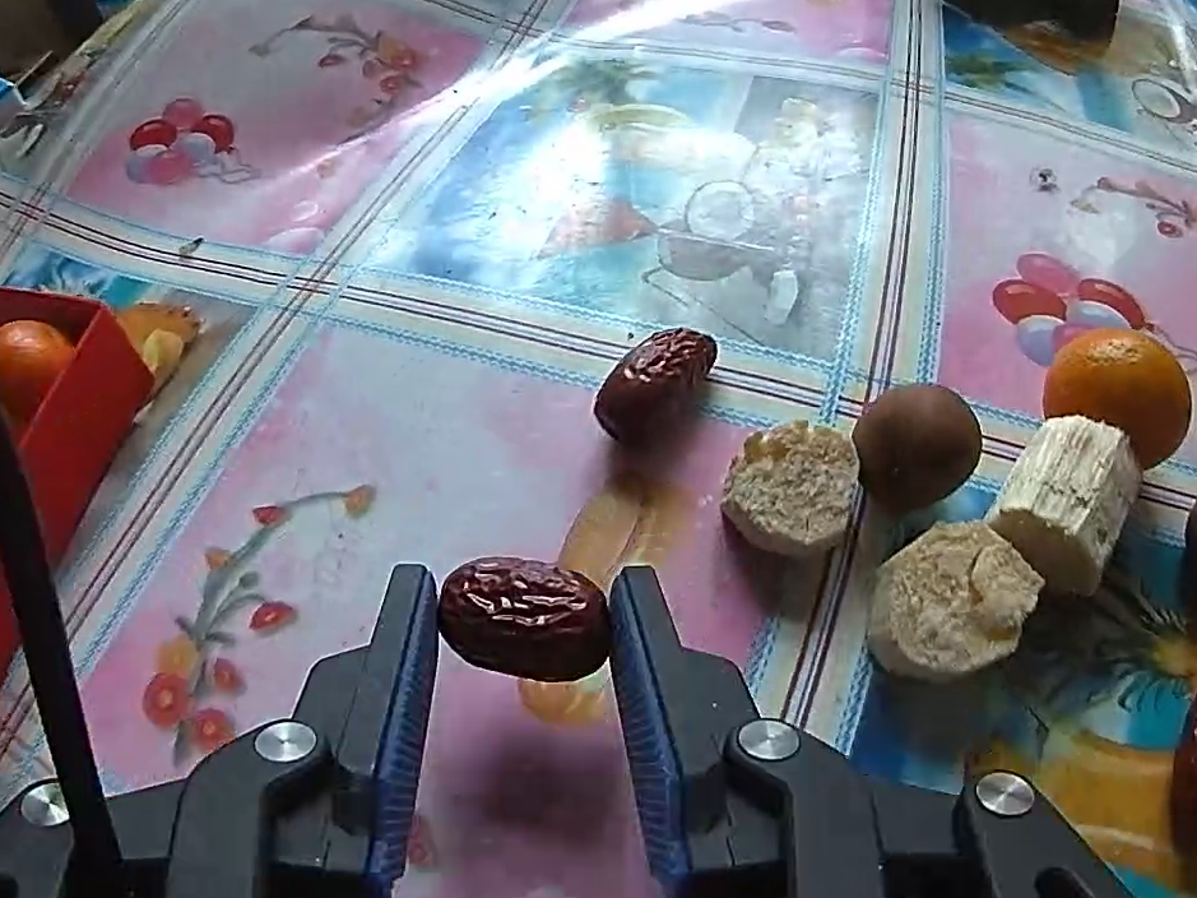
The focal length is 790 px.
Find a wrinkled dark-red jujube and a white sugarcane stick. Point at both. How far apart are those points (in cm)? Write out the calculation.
Wrinkled dark-red jujube: at (525, 619), depth ~ 11.3 cm
White sugarcane stick: at (1065, 504), depth ~ 11.1 cm
Difference across the image ~ 9.5 cm
Depth difference = 11.3 - 11.1 = 0.2 cm
Total distance = sqrt(difference across the image**2 + depth difference**2) = sqrt(9.5**2 + 0.2**2) = 9.5 cm
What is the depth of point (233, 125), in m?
0.271
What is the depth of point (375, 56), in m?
0.279
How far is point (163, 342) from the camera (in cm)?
21.5
